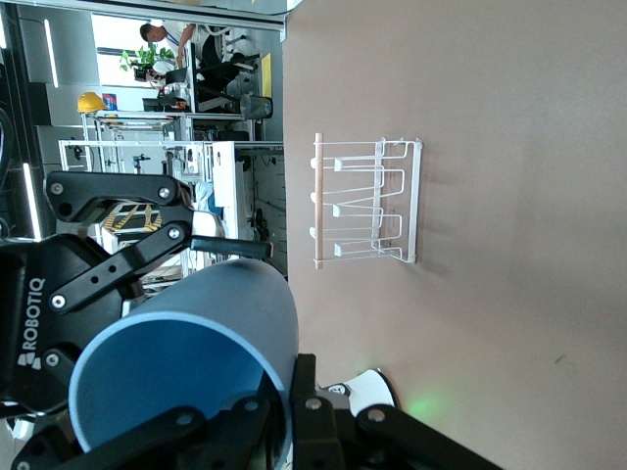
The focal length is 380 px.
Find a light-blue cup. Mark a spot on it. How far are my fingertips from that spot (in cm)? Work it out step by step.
Where the fingertips would meet: pixel (291, 374), depth ≈ 16.4 cm
Light-blue cup: pixel (197, 347), depth ≈ 21.1 cm
Ahead = object depth - fingertip depth = 21.1 - 16.4 = 4.7 cm
Right of the fingertips ≈ -5.5 cm
Down from the fingertips ≈ 0.2 cm
Total distance = √(ahead² + right² + down²) = √(4.7² + (-5.5)² + 0.2²) = 7.2 cm
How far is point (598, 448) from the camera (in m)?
0.45
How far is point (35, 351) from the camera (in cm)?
20.7
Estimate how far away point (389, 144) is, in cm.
77.4
